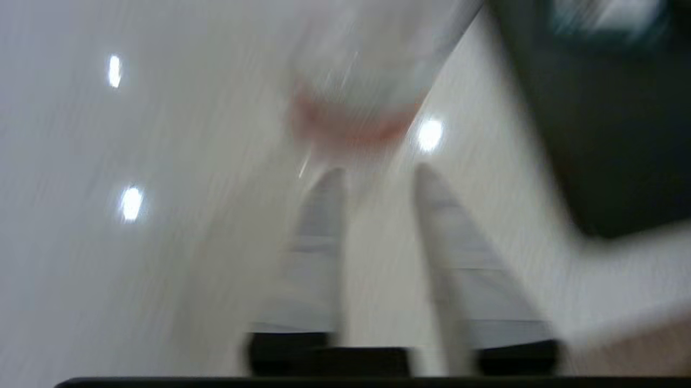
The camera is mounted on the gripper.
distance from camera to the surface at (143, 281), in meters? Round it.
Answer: Approx. 0.20 m
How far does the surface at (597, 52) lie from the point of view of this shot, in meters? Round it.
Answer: Approx. 0.25 m
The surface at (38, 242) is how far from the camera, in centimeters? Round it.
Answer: Approx. 21 cm
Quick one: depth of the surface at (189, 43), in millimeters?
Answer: Approx. 239 mm
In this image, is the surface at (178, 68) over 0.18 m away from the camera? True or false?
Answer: True
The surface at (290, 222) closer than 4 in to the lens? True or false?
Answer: False
